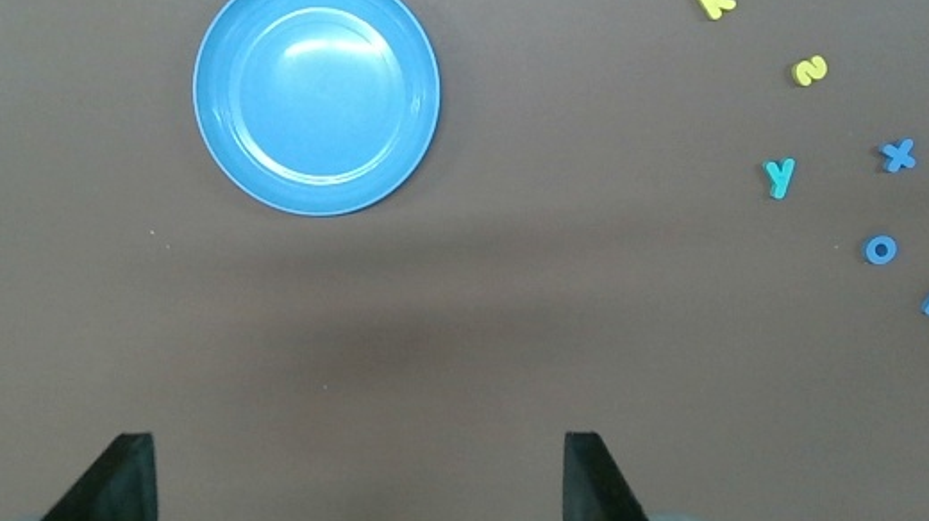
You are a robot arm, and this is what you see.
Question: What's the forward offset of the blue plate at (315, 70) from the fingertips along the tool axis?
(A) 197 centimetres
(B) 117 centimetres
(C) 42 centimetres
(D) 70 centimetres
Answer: C

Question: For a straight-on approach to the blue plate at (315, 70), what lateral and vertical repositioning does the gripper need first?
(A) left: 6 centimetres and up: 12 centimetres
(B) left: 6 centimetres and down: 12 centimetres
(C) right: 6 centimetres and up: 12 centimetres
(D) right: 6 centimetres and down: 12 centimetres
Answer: A

